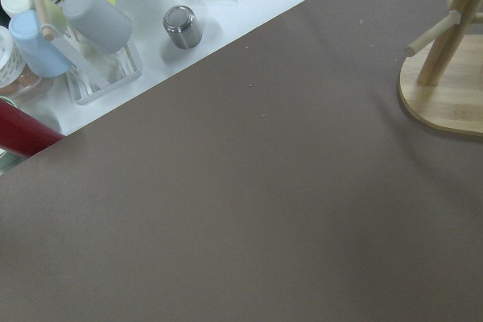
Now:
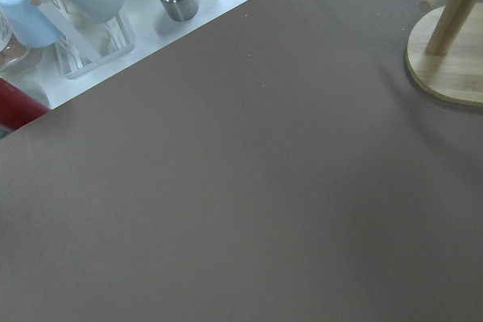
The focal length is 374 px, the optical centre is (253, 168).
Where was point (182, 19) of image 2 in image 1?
[187, 47]
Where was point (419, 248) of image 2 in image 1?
[413, 271]
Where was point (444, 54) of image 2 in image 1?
[435, 84]
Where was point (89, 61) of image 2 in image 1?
[98, 88]
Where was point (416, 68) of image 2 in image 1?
[408, 98]
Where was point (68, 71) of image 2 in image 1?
[79, 97]
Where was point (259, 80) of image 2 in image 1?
[260, 109]
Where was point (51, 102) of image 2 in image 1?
[63, 128]
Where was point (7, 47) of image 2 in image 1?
[21, 75]
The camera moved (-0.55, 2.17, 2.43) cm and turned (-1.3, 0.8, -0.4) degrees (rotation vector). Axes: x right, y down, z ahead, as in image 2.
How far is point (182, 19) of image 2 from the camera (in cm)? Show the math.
Same point in image 1: (187, 47)
Lens distortion: small
Without the rotation = (187, 47) rotated by (1.3, -0.8, 0.4) degrees = (182, 37)
Disparity in y = 37 - 19 = 18 px
Pixels from centre = 37 - 168 = -131 px
Depth = (focal length × move down - pixels from centre × move ahead) / disparity = (374 × 2.17 - (-131) × 2.43) / 18 = (811.58 - (-318.33)) / 18 = 1129.91 / 18 = 62.8 cm
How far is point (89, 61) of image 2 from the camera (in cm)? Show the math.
Same point in image 1: (98, 88)
Lens distortion: small
Without the rotation = (98, 88) rotated by (1.3, -0.8, 0.4) degrees = (92, 77)
Disparity in y = 77 - 61 = 16 px
Pixels from centre = 77 - 168 = -91 px
Depth = (focal length × move down - pixels from centre × move ahead) / disparity = (374 × 2.17 - (-91) × 2.43) / 16 = (811.58 - (-221.13)) / 16 = 1032.71 / 16 = 64.5 cm
